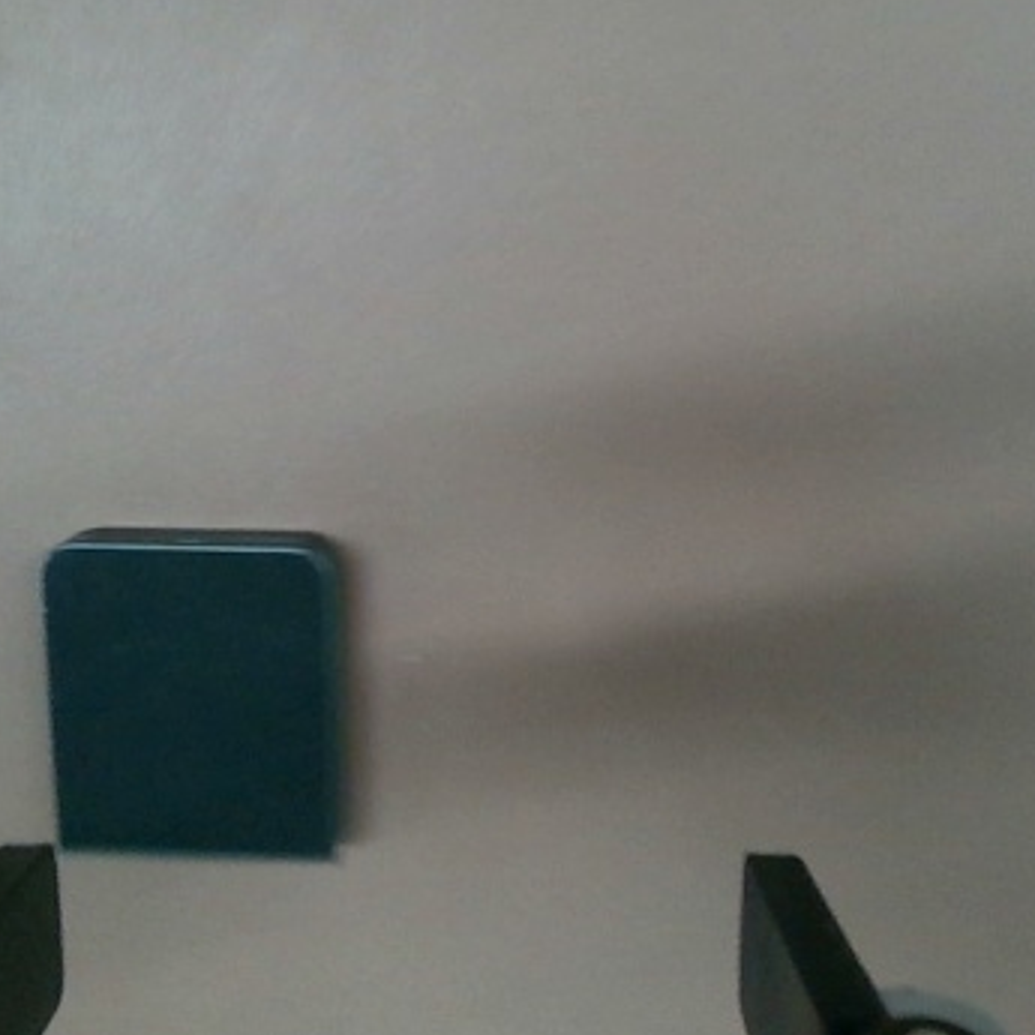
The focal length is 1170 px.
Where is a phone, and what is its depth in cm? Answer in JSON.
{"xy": [196, 691], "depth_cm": 27.9}
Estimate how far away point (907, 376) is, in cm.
28.0
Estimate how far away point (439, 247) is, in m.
0.279
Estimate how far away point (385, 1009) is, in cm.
30.9
